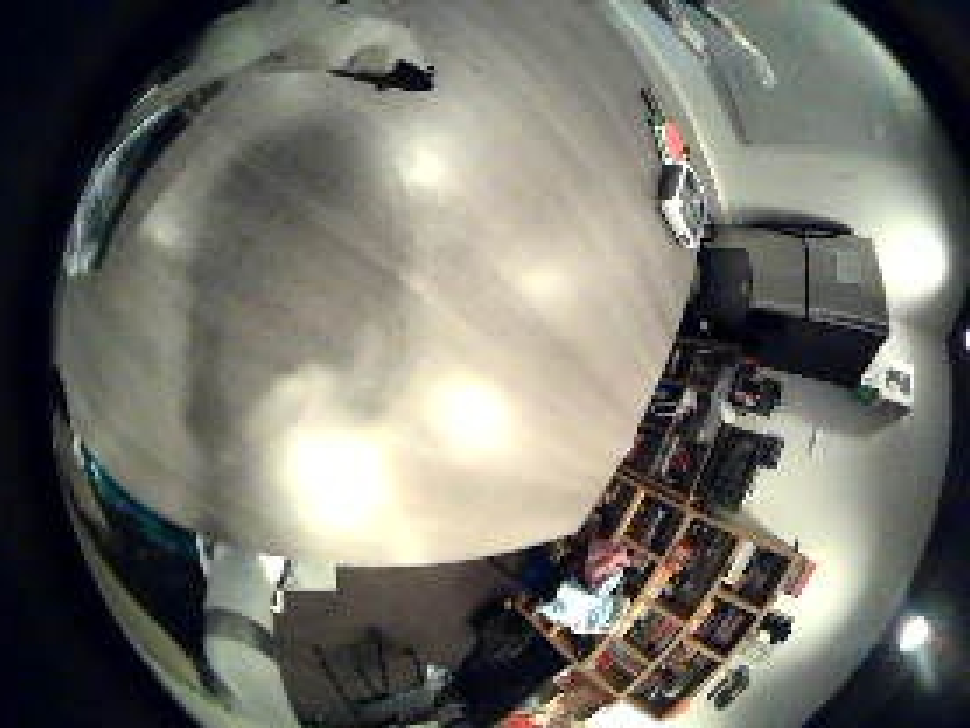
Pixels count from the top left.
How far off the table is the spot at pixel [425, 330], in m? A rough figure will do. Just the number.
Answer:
0.00
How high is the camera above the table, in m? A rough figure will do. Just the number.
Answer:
0.24
